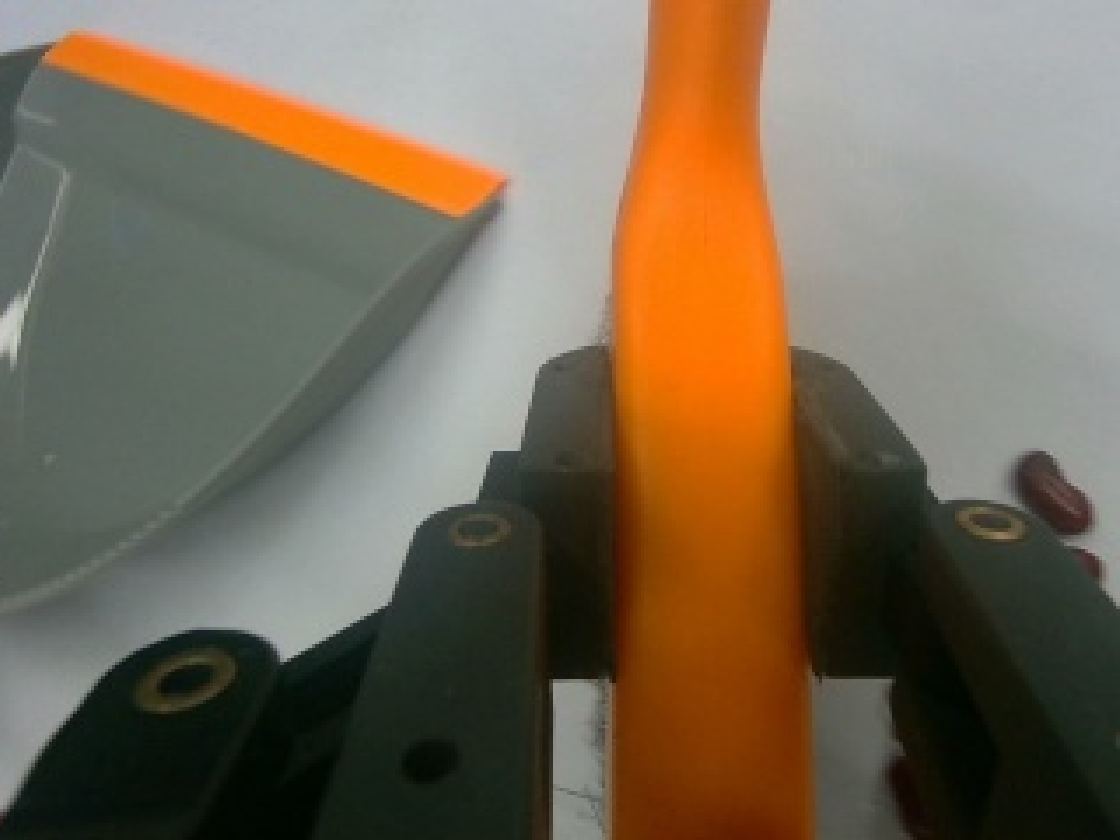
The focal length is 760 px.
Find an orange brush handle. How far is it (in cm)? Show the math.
Location: (712, 747)
Edge pixels: (617, 420), (789, 420)
Apparent size = 789 - 617 = 172 px
Real size ≈ 2.0 cm
Depth = focal length · real size / apparent size = 760 · 2.0 / 172 = 8.8 cm
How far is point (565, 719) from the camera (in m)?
0.148
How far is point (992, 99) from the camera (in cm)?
15.7
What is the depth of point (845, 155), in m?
0.163
